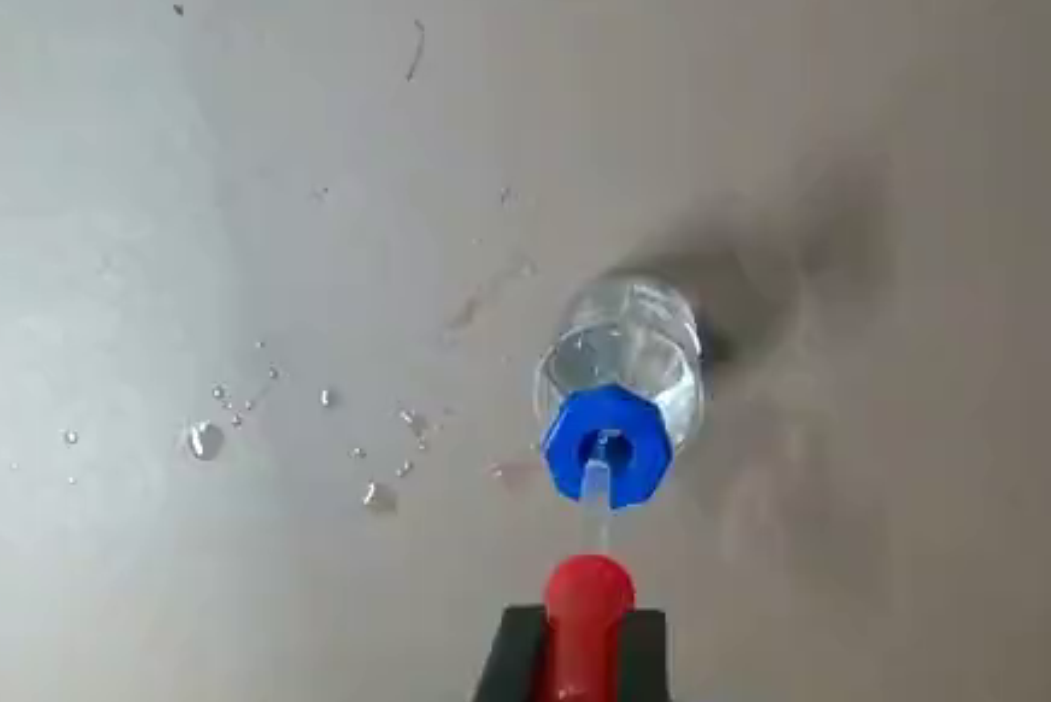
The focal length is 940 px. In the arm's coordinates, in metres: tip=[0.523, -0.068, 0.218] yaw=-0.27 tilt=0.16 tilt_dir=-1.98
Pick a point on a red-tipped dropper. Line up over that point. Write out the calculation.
Red-tipped dropper: pixel (582, 652)
Where the gripper would land: (618, 415)
Gap right in the picture ≈ 0.000 m
Gap up in the picture ≈ 0.009 m (measured in the arm's xy plane; from this camera angle, the point appears below the landing spot)
Picture right, in the arm's axes = (cos(yaw), sin(yaw)) = (cos(-0.27), sin(-0.27)) = (0.964, -0.267)
Picture up, in the arm's axes = (-sin(yaw), cos(yaw)) = (0.267, 0.964)
Move = gap right · picture right + gap up · picture up = 0.000 · (0.964, -0.267) + 0.009 · (0.267, 0.964) = (0.002, 0.009) m
Target = tip + move = (0.523, -0.068) + (0.002, 0.009) = (0.525, -0.059) m
Length of the move = √(0.002² + 0.009²) = 0.009 m
Lined up before moving (within 0.02 m)? 0.009 < 0.02, so yes
